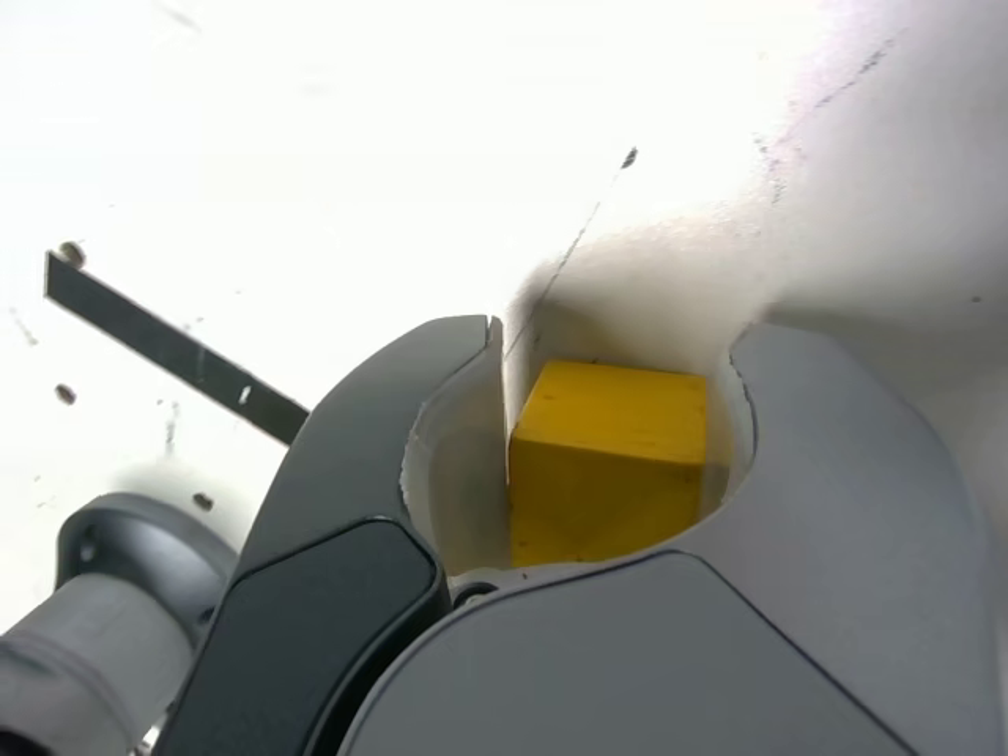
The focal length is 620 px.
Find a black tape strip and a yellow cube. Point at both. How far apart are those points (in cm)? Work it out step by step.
Black tape strip: at (214, 377), depth ~ 20.7 cm
Yellow cube: at (607, 449), depth ~ 12.3 cm
Difference in the image plane ~ 11.8 cm
Depth difference = 20.7 - 12.3 = 8.4 cm
Distance = sqrt(difference in the image plane**2 + depth difference**2) = sqrt(11.8**2 + 8.4**2) = 14.5 cm
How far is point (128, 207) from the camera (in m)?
0.186
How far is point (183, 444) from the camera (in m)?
0.228
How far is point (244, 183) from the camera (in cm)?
17.0
